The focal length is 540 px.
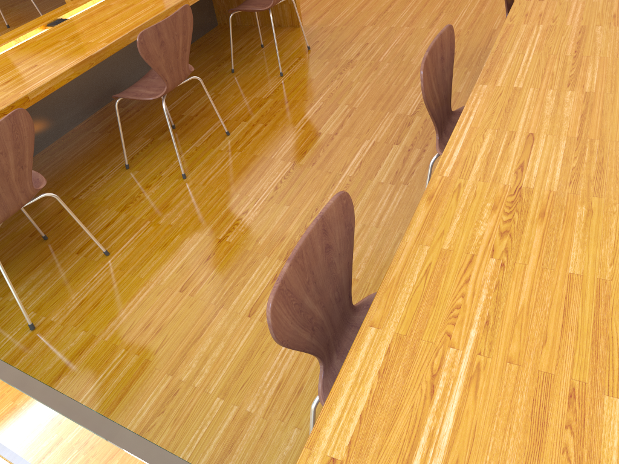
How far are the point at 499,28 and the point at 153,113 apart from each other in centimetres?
225

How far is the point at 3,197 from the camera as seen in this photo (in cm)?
178

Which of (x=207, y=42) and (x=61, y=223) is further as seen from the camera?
(x=207, y=42)

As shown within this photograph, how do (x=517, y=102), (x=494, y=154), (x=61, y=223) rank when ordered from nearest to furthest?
1. (x=494, y=154)
2. (x=517, y=102)
3. (x=61, y=223)

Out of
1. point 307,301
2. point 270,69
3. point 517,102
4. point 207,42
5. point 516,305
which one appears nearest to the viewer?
point 516,305

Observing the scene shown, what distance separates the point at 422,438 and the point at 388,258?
3.92 feet

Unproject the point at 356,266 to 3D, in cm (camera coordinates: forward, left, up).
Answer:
(197, -17, -13)

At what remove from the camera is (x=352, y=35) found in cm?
369

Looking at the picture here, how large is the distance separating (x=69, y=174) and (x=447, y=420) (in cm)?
249

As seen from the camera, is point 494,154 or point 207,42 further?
point 207,42

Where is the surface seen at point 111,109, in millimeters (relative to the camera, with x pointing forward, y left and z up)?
(3308, 1222, 759)

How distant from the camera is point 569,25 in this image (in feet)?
6.15

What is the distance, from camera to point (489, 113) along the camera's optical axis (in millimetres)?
1499

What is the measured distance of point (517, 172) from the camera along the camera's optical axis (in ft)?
4.19

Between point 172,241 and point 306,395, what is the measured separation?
96 centimetres

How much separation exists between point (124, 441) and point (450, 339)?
21.7 inches

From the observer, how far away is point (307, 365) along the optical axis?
1.67m

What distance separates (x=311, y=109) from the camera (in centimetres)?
296

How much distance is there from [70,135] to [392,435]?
114 inches

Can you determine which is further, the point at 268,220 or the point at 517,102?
the point at 268,220

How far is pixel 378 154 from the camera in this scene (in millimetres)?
2519

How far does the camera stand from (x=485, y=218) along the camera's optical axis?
3.83ft

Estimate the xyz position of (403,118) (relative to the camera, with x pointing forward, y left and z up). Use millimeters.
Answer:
(2740, -481, 579)
